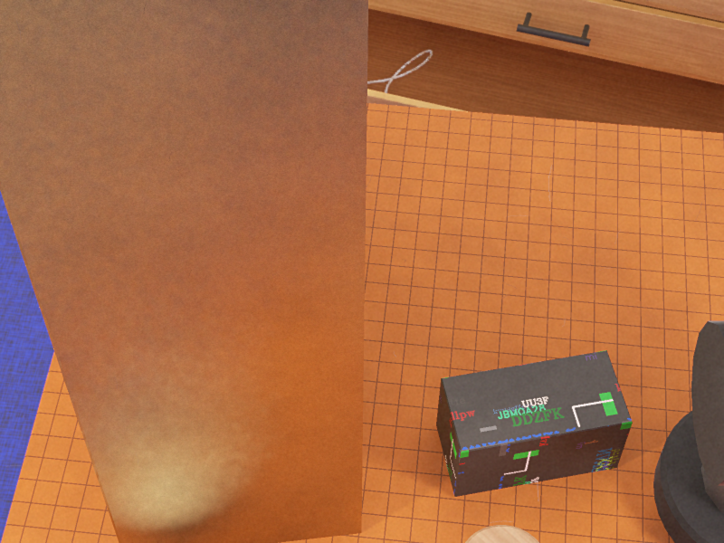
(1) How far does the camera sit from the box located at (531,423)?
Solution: 99.4 centimetres.
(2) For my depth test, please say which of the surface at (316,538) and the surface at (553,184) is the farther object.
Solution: The surface at (553,184).
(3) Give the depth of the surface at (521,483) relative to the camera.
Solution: 104.3 centimetres.
